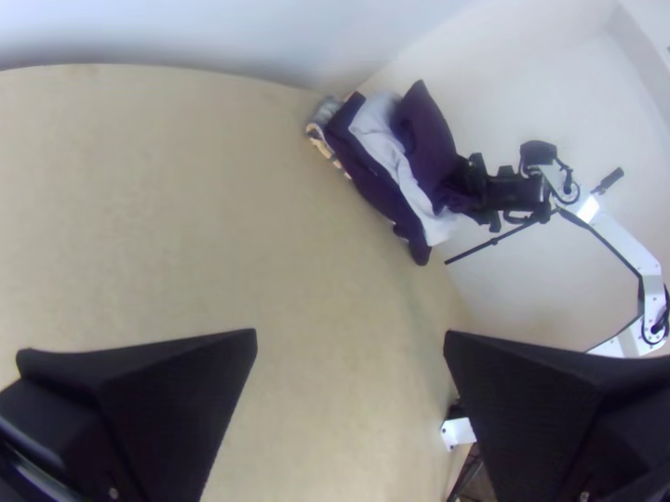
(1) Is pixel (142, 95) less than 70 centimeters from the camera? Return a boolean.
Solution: True
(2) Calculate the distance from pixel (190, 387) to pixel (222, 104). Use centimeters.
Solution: 42.7 centimeters
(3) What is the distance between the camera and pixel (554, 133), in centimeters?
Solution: 135.5 centimeters
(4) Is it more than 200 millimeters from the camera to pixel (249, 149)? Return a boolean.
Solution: True
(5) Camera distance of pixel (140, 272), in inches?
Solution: 9.4 inches
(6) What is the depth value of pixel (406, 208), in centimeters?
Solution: 53.9 centimeters
